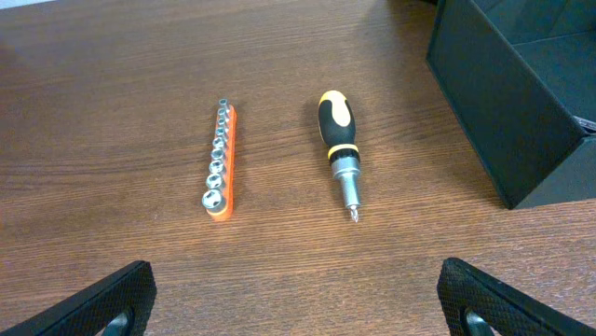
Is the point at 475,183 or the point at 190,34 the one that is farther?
the point at 190,34

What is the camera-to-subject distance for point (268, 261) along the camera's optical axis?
0.217m

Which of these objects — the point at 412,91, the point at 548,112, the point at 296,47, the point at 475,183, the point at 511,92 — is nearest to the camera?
the point at 548,112

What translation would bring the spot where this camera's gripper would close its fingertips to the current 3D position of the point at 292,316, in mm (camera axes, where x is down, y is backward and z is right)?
(62, -99, -3)

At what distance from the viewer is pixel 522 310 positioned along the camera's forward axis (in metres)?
0.062

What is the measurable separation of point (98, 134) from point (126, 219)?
0.397ft

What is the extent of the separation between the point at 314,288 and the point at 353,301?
0.027 metres

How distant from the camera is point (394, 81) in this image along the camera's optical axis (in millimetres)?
305

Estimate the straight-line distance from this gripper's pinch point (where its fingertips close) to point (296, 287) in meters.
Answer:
0.119

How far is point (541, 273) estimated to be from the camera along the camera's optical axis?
7.49 inches

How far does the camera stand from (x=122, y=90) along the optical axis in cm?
35.5

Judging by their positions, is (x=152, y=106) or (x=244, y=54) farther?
(x=244, y=54)

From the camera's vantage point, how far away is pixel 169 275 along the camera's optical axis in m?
0.220

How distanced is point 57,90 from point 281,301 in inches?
15.09

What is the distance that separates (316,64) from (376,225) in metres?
0.197

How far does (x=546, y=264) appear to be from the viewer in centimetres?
19.3

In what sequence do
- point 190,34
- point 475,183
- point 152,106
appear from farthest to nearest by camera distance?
point 190,34, point 152,106, point 475,183

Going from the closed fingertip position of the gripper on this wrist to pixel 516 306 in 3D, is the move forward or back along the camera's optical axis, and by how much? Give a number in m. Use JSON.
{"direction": "back", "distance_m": 0.031}

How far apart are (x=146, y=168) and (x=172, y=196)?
47mm

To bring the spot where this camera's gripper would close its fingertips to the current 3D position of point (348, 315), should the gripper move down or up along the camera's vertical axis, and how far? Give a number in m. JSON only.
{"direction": "down", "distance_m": 0.059}

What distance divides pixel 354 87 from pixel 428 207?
145mm

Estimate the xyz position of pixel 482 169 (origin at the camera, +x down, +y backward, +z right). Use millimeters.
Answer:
(0, -237, 146)

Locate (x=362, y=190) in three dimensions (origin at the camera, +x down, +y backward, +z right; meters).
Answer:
(0.017, -0.240, 0.051)

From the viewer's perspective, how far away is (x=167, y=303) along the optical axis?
0.686ft

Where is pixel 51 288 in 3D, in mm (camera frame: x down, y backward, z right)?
(90, -225, -186)

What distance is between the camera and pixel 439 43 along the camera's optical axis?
0.924 feet

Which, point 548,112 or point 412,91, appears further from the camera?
point 412,91
